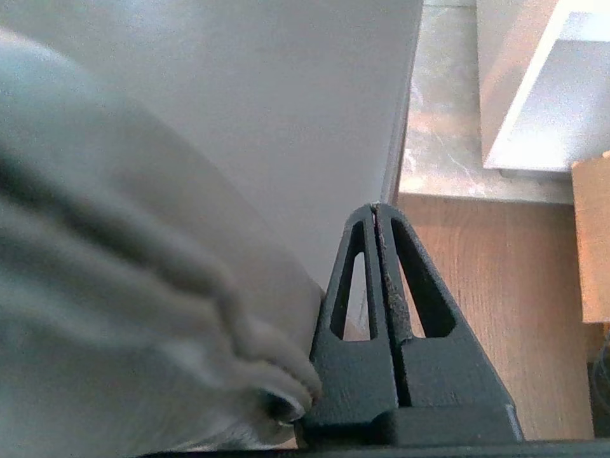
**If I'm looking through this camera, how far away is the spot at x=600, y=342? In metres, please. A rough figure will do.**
Around 0.70m.

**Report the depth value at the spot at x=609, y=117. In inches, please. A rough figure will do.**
Around 30in.

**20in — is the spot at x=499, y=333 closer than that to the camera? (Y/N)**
N.

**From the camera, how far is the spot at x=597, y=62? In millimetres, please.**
Around 819mm.

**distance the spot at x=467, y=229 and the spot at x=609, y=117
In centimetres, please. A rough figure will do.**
Around 36cm.

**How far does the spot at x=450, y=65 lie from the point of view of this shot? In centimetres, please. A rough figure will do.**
Around 106cm.

